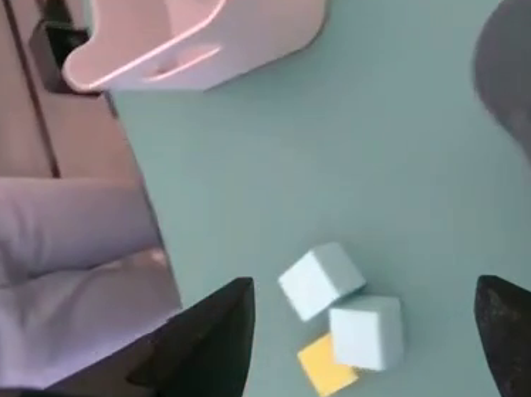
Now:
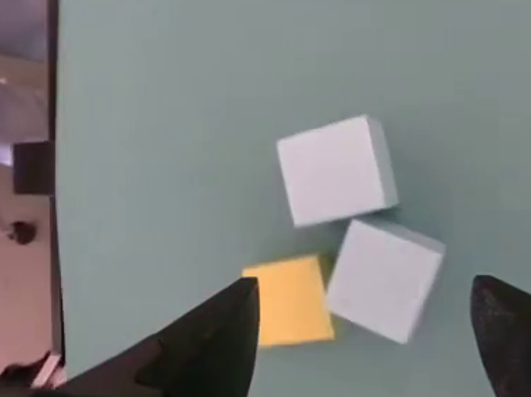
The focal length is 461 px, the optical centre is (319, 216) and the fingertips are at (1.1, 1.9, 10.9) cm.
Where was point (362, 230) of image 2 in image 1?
[337, 312]
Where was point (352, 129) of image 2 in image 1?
[310, 256]
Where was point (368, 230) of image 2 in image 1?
[339, 311]
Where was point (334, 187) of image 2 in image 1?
[314, 293]
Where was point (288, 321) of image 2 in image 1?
[328, 378]
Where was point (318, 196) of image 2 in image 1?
[310, 300]
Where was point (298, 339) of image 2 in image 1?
[337, 388]
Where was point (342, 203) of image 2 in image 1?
[320, 301]
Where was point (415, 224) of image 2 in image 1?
[381, 291]
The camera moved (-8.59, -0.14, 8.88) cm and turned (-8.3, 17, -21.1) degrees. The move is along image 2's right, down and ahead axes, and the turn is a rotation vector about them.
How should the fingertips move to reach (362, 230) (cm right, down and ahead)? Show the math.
In image 1: (337, 312)
Lens distortion: small
Without the rotation = (337, 312) rotated by (8.3, -17, 21.1) degrees = (177, 222)
Disparity in x = 177 − 362 = -185 px
Pixels from centre = 177 − 319 = -142 px
Depth = (focal length × move right − pixels from centre × move ahead) / disparity = (461 × (-8.59) − (-142) × 8.88) / (-185) = (-3959.99 − (-1260.96)) / (-185) = -2699.03 / (-185) = 14.6 cm
Right of the camera = (x − centre x) × depth / focal length = (362 − 319) × 14.6 / 461 = 1.4 cm
Down from the camera = (y − centre y) × depth / focal length = (230 − 216) × 14.6 / 461 = 0.4 cm
From the fingertips = (right, down, depth) − fingertips = (1.4, 0.4, 14.6) − (1.1, 1.9, 10.9) = (0.3, -1.5, 3.7) cm
Between the fingers? no
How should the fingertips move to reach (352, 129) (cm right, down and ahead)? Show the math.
In image 1: (310, 256)
Lens distortion: small
Without the rotation = (310, 256) rotated by (8.3, -17, 21.1) degrees = (169, 158)
Disparity in x = 169 − 352 = -183 px
Pixels from centre = 169 − 319 = -150 px
Depth = (focal length × move right − pixels from centre × move ahead) / disparity = (461 × (-8.59) − (-150) × 8.88) / (-183) = (-3959.99 − (-1332)) / (-183) = -2627.99 / (-183) = 14.4 cm
Right of the camera = (x − centre x) × depth / focal length = (352 − 319) × 14.4 / 461 = 1.0 cm
Down from the camera = (y − centre y) × depth / focal length = (129 − 216) × 14.4 / 461 = -2.7 cm
From the fingertips = (right, down, depth) − fingertips = (1.0, -2.7, 14.4) − (1.1, 1.9, 10.9) = (-0.1, -4.6, 3.5) cm
Between the fingers? no
